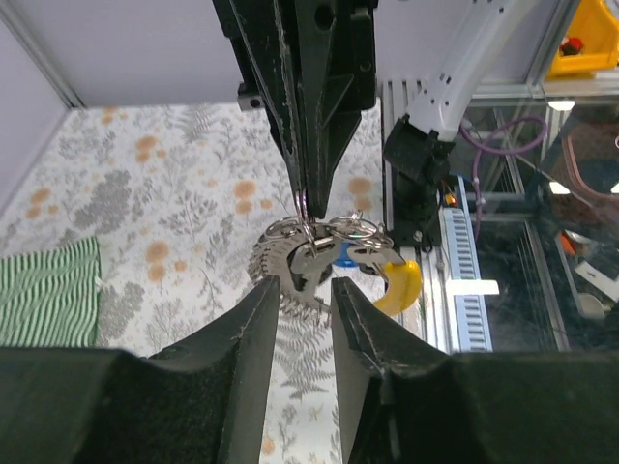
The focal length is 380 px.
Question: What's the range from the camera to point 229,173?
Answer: 698 mm

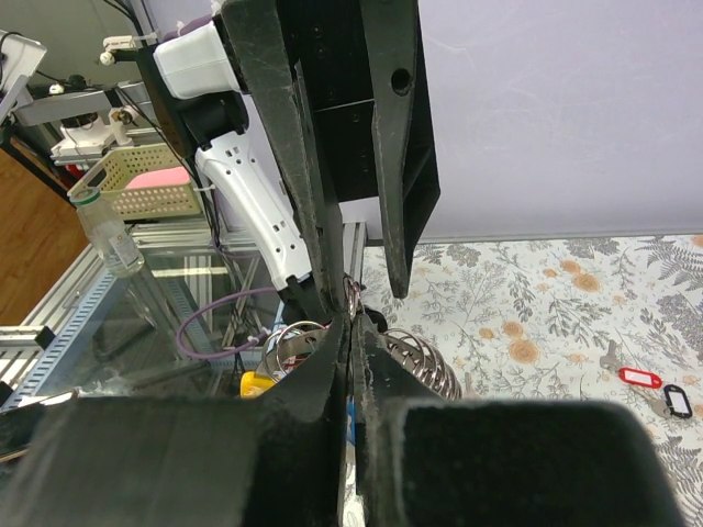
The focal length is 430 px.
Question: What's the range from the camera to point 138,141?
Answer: 1255 mm

